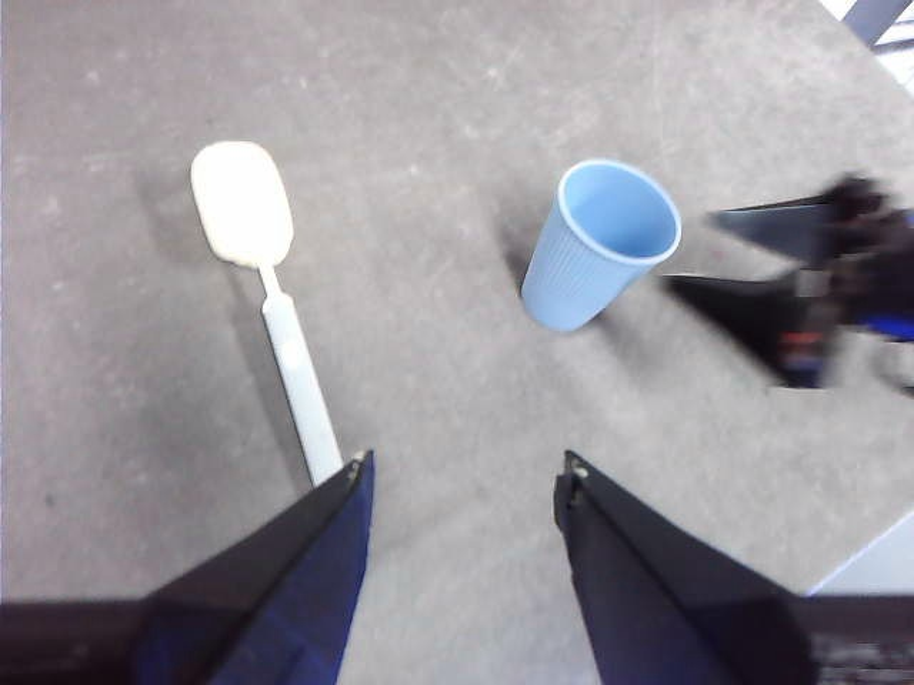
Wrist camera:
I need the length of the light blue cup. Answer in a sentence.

I'd put the light blue cup at 119 mm.

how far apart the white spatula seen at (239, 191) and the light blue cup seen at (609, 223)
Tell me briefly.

About 247 mm apart.

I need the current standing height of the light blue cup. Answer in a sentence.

It's 117 mm tall.

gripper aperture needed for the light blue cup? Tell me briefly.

About 72 mm across.

